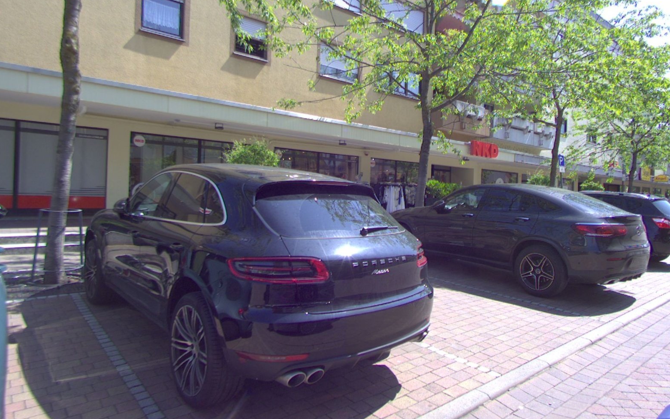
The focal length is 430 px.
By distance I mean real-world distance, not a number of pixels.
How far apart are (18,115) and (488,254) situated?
10.9 metres

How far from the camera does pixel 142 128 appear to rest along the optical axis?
11885mm

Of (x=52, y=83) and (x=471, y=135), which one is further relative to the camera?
(x=471, y=135)

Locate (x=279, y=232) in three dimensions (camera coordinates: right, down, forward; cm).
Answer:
(-42, 16, 325)

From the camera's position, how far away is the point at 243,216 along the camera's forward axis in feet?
9.58

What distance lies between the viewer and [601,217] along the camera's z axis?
18.9 ft

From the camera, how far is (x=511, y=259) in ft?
21.6

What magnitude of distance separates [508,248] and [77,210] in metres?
6.30

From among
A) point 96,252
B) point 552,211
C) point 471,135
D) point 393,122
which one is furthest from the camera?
point 471,135

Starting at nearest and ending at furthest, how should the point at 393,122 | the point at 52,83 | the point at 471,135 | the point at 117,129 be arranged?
the point at 52,83
the point at 117,129
the point at 393,122
the point at 471,135

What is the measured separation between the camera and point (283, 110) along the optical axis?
12.1 meters

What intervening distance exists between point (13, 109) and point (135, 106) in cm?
299

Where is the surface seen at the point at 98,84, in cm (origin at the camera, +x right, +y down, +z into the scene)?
(-517, -264, 933)

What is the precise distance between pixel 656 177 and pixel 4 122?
41333mm

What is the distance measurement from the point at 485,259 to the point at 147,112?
8.70m

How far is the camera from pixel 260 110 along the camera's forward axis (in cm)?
1174

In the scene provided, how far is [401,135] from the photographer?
1529cm

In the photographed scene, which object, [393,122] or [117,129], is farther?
[393,122]

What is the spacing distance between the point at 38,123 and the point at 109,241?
772 cm

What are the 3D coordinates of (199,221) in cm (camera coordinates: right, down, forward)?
(-101, 9, 321)

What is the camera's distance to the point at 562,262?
5.97 metres

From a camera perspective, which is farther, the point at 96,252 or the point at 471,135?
the point at 471,135

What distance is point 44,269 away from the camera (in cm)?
563
